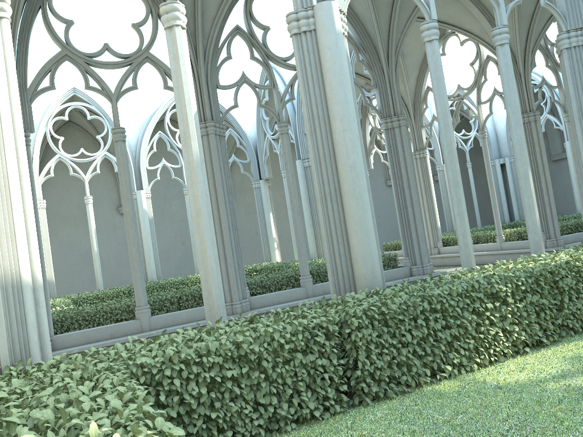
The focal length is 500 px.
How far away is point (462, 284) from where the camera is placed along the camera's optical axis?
489 cm

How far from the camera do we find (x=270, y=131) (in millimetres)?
18137

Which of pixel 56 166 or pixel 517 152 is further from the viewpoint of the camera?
pixel 56 166

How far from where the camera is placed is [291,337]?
403 cm

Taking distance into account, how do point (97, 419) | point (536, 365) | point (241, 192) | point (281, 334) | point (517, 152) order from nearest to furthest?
1. point (97, 419)
2. point (281, 334)
3. point (536, 365)
4. point (517, 152)
5. point (241, 192)

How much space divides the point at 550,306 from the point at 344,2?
4.04 metres

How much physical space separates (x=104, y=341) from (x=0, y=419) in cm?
644

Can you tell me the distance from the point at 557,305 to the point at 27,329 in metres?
5.23

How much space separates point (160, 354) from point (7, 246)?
159 centimetres

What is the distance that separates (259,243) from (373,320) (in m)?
19.4

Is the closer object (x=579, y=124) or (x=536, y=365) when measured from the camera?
(x=536, y=365)

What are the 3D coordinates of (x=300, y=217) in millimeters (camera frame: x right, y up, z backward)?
(185, 30, -10568)

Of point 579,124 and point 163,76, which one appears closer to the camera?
point 579,124

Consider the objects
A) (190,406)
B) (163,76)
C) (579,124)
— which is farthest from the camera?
(163,76)

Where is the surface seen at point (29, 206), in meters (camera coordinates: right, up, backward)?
(-2.22, 0.10, -4.29)

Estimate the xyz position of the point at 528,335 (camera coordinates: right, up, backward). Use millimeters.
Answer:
(2475, -1224, -5283)

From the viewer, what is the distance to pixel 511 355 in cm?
513

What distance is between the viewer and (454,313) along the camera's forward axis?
4.76m

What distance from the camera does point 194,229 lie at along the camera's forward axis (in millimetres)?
4909

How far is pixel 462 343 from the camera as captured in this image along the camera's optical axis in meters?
4.73

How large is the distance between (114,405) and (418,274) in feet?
32.5

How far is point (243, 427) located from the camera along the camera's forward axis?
12.4 feet

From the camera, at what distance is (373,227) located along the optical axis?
5.71m
